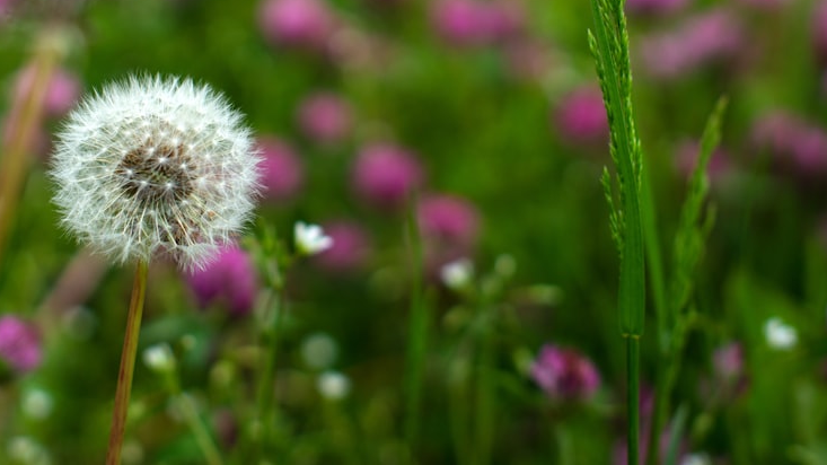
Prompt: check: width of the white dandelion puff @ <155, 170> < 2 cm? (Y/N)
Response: N.

